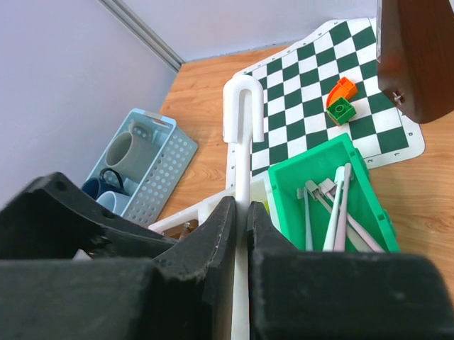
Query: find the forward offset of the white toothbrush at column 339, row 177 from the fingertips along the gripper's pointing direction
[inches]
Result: Approx. 7.2 inches.
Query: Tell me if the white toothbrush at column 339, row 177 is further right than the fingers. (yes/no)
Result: Yes.
